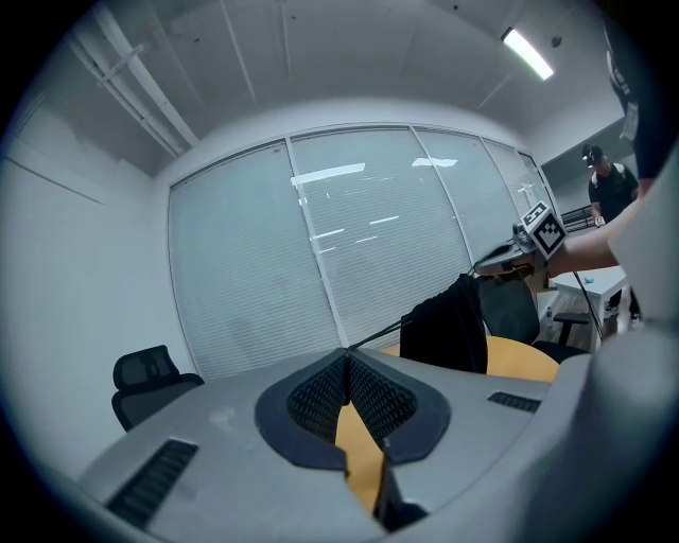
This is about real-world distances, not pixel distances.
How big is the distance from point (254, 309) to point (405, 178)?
1.36 meters

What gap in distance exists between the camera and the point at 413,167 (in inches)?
41.44

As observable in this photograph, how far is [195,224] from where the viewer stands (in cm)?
86.9

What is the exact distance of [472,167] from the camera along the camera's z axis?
3.715 ft

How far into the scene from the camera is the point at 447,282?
0.99 m

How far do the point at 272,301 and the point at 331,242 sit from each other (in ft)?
1.64

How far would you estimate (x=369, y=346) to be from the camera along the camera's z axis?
916mm

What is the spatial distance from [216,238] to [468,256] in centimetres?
179.1

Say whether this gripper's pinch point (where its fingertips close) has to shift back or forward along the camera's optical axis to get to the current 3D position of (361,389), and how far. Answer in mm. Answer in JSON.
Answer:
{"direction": "back", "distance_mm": 24}

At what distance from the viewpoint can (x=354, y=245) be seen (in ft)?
3.15

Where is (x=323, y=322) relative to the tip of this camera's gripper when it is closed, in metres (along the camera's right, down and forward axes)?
(-0.116, 0.250, 0.799)

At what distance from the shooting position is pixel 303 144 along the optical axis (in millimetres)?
992

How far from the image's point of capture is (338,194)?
0.98 metres

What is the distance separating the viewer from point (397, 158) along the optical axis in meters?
1.05

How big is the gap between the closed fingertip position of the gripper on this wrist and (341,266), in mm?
836

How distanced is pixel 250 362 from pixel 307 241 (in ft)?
2.75

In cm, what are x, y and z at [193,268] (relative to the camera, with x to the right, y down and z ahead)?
(-98.9, -1.7, 84.7)

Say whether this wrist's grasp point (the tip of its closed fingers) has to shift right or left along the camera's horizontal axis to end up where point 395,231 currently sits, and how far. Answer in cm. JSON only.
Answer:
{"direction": "right", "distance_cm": 34.0}

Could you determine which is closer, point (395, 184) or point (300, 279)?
point (300, 279)

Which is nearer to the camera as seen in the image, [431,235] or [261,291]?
[261,291]

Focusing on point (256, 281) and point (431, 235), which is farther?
point (431, 235)

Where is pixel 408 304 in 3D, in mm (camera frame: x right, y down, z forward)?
(428, 213, 957)

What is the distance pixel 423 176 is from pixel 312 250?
1023 mm

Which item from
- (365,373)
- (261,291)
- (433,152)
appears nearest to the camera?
(365,373)

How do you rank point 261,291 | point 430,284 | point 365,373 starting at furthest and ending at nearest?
point 430,284 > point 261,291 > point 365,373

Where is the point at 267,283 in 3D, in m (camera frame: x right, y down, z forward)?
(-0.435, 0.073, 0.897)

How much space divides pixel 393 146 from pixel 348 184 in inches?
21.81
